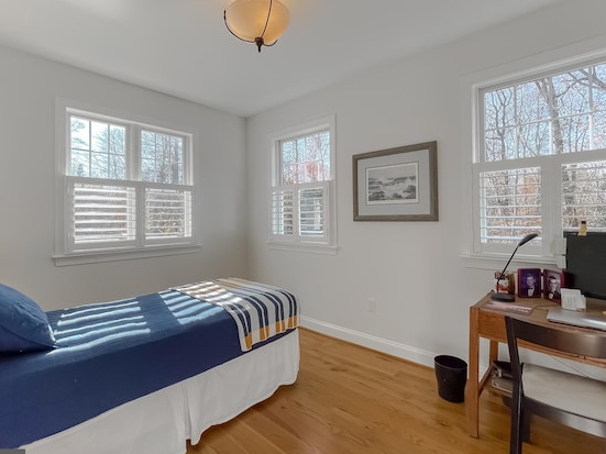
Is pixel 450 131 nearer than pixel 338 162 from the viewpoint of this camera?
Yes

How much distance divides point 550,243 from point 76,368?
9.25 ft

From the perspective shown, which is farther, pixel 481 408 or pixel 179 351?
pixel 481 408

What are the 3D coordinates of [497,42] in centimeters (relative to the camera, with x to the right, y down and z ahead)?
(144, -137, 229)

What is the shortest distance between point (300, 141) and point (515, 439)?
314 cm

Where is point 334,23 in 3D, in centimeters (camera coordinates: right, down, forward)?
(23, -148, 219)

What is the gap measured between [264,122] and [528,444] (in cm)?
379

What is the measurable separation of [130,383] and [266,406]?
992mm

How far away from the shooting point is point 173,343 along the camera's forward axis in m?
1.67

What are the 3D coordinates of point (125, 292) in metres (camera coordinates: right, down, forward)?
(-1.80, 0.66, 3.11)

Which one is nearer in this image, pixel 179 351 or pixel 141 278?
pixel 179 351

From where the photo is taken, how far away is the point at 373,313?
3.04m

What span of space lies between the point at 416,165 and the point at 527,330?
1.62 metres

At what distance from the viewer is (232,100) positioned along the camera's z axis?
141 inches

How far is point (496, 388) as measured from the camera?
210cm

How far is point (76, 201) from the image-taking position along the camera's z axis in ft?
9.06

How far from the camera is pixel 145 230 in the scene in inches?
128

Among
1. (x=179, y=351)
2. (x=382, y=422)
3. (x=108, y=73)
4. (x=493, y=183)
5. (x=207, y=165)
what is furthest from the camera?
(x=207, y=165)

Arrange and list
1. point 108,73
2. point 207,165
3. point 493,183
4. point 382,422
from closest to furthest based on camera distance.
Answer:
1. point 382,422
2. point 493,183
3. point 108,73
4. point 207,165

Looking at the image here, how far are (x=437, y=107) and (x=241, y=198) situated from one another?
261 centimetres

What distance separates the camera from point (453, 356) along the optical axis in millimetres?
2464

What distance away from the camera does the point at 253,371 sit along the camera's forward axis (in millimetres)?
2117

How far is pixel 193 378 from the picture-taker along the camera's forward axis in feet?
5.90
